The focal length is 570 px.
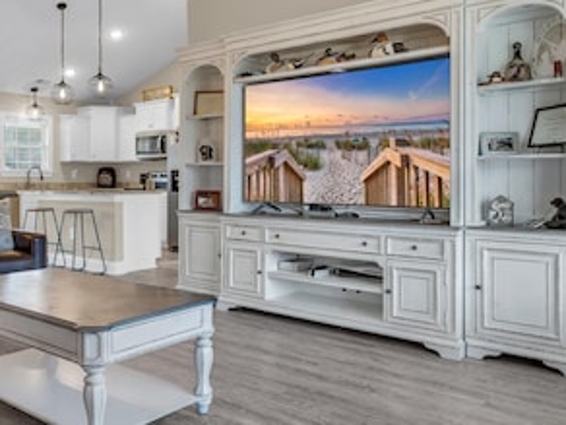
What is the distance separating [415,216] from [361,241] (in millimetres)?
472

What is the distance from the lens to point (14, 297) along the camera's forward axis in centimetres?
246

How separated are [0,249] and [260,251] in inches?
79.0

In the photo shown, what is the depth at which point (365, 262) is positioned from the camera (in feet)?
14.2

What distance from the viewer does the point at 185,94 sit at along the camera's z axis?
16.3 feet

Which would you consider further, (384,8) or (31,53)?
(31,53)

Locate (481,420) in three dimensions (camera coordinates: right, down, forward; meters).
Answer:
(0.85, 0.91, 2.72)

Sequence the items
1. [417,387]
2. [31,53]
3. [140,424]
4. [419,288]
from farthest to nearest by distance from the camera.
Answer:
[31,53] → [419,288] → [417,387] → [140,424]

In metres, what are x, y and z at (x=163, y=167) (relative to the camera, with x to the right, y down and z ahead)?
(-1.87, -0.70, 8.60)

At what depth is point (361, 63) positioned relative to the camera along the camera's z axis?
161 inches

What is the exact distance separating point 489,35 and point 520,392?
2160 mm

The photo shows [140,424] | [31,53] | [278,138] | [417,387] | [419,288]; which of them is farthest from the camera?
[31,53]

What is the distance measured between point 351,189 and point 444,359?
4.25 ft

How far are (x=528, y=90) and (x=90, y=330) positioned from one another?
2993 millimetres

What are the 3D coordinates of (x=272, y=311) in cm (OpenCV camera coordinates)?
(-11, 73, 435)

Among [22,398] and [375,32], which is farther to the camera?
[375,32]

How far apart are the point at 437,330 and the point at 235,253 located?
161cm

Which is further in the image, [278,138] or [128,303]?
[278,138]

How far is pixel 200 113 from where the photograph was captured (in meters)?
5.02

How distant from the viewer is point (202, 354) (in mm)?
2537

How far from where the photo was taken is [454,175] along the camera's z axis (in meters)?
3.67

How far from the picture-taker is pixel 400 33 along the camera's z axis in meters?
4.17

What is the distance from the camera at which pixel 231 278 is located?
4553 mm
